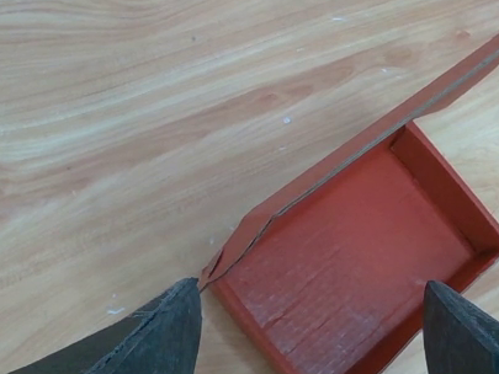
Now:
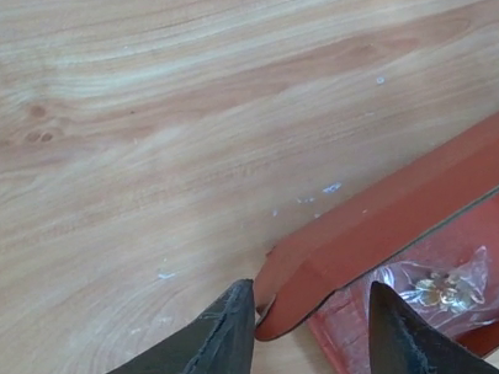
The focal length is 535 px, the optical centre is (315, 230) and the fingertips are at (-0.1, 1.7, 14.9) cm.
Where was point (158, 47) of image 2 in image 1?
[87, 111]
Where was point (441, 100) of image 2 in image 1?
[341, 131]
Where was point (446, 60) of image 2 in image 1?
[339, 100]
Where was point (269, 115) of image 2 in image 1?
[195, 157]
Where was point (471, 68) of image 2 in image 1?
[360, 104]
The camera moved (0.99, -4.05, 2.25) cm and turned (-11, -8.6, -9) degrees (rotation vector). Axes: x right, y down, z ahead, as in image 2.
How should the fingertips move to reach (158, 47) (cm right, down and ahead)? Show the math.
In image 1: (87, 111)
Lens distortion: small
Without the rotation = (87, 111) rotated by (11, 8.6, 9) degrees = (194, -23)
Shift in y = -23 - 47 = -70 px
Pixels from centre = -23 - 230 = -253 px
Depth = (focal length × move down - pixels from centre × move ahead) / shift = (535 × (-4.05) - (-253) × 2.25) / (-70) = (-2166.75 - (-569.25)) / (-70) = -1597.5 / (-70) = 22.8 cm
Right of the camera = (x - centre x) × depth / focal length = (158 - 315) × 22.8 / 535 = -6.7 cm
Down from the camera = (y - centre y) × depth / focal length = (47 - 230) × 22.8 / 535 = -7.8 cm
Offset = (right, down, depth) - fingertips = (-6.7, -7.8, 22.8) - (-0.1, 1.7, 14.9) = (-6.6, -9.5, 7.9) cm
If I closed now, would that point be between the fingertips? no
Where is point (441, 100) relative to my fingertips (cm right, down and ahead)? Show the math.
In image 1: (341, 131)
Lens distortion: small
Without the rotation = (341, 131) rotated by (11, 8.6, 9) degrees = (451, 29)
Shift in y = 29 - 100 = -71 px
Pixels from centre = 29 - 230 = -201 px
Depth = (focal length × move down - pixels from centre × move ahead) / shift = (535 × (-4.05) - (-201) × 2.25) / (-71) = (-2166.75 - (-452.25)) / (-71) = -1714.5 / (-71) = 24.1 cm
Right of the camera = (x - centre x) × depth / focal length = (441 - 315) × 24.1 / 535 = 5.7 cm
Down from the camera = (y - centre y) × depth / focal length = (100 - 230) × 24.1 / 535 = -5.9 cm
Offset = (right, down, depth) - fingertips = (5.7, -5.9, 24.1) - (-0.1, 1.7, 14.9) = (5.8, -7.6, 9.2) cm
If I closed now, would that point be between the fingertips? no
